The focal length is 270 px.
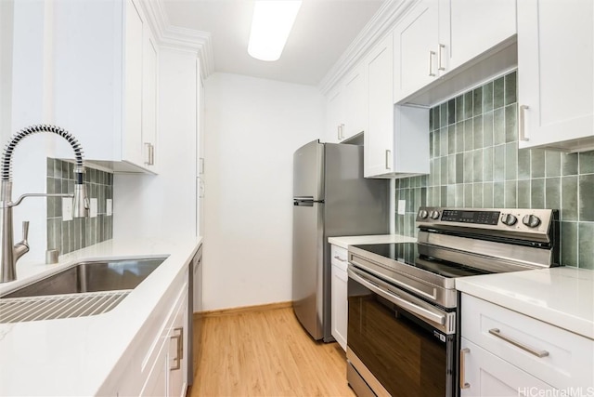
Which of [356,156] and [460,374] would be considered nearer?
[460,374]

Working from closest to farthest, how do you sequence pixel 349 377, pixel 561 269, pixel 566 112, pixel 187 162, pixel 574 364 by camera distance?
pixel 574 364 → pixel 566 112 → pixel 561 269 → pixel 349 377 → pixel 187 162

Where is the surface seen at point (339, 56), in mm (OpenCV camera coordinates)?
(393, -1321, 2484)

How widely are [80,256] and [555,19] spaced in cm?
224

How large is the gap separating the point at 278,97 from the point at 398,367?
269 cm

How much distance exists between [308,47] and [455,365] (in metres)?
2.41

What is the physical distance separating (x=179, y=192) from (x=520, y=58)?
217 cm

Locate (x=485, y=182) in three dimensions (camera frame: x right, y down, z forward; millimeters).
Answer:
(1078, -90, 1523)

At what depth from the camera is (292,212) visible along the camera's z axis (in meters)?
2.97

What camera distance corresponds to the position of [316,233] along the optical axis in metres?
2.23

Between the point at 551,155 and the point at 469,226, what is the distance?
48 cm

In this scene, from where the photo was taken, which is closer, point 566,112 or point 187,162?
point 566,112

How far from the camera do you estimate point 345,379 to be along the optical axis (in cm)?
180

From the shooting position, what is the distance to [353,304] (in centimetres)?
170

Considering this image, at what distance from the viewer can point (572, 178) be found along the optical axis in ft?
3.75

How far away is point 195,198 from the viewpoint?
2.16 m

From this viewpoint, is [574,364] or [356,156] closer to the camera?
[574,364]

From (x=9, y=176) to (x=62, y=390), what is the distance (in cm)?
90

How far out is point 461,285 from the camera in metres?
0.98

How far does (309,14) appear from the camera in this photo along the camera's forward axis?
1.91 m

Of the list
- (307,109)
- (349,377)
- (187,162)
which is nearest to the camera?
(349,377)

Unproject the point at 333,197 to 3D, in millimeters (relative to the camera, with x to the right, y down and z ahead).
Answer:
(301, -8, 2195)

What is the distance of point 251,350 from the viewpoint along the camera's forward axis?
7.04 feet
